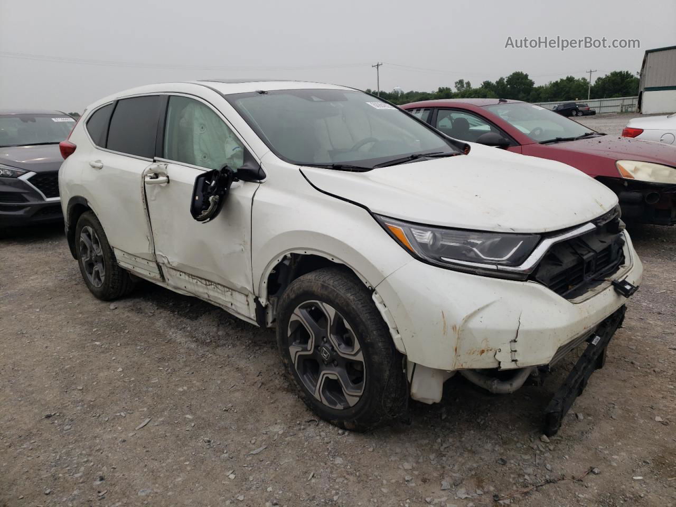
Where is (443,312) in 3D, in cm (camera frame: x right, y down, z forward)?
(42, 24, 205)

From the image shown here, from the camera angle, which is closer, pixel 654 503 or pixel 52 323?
pixel 654 503

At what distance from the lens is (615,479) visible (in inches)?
86.9

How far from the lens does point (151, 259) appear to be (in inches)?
145

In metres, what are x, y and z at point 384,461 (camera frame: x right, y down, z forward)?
(0.22, 0.97, 2.41)

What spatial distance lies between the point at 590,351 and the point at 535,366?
0.57 m

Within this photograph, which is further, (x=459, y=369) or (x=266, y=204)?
(x=266, y=204)

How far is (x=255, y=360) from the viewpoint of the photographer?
3406mm

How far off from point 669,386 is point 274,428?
7.18 ft

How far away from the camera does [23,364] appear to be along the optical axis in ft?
11.6

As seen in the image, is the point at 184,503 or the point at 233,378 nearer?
the point at 184,503

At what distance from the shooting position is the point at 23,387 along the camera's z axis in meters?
3.24

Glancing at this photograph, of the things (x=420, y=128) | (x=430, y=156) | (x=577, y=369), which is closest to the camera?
(x=577, y=369)

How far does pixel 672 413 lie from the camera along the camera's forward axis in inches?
104

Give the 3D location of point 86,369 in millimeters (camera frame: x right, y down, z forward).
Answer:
(-1660, 766, 3422)

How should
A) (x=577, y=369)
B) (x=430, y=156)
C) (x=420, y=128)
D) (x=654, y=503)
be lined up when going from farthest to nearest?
(x=420, y=128)
(x=430, y=156)
(x=577, y=369)
(x=654, y=503)

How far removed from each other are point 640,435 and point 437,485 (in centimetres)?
105

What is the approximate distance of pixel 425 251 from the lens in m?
2.16

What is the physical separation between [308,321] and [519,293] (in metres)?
1.02

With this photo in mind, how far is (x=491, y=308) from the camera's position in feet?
6.72

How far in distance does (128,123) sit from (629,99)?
53.7 metres

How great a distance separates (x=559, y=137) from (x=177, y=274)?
435cm

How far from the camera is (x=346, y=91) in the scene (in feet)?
12.4
